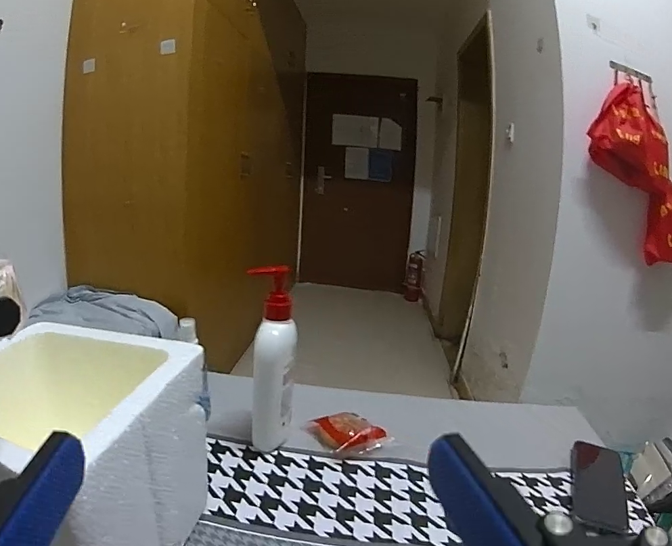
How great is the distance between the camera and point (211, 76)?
1495 mm

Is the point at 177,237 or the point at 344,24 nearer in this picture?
the point at 177,237

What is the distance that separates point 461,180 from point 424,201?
1134 mm

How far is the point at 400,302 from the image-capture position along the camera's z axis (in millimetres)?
3760

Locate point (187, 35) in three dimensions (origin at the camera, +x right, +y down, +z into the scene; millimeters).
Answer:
(-491, -890, 1273)

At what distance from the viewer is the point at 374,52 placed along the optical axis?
3.566m

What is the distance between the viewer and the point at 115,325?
1.262 m

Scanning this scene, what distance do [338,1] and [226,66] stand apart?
79.78 inches

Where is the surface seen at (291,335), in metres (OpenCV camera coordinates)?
(-0.045, 0.063, 0.414)

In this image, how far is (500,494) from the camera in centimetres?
8.0

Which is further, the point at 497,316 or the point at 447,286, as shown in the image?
the point at 447,286

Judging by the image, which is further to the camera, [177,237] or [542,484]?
[177,237]

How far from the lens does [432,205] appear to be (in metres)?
3.615

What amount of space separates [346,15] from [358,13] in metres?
0.134

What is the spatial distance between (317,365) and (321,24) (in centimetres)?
318.4

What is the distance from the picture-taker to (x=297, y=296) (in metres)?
3.598

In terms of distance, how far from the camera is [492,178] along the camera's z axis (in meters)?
1.954
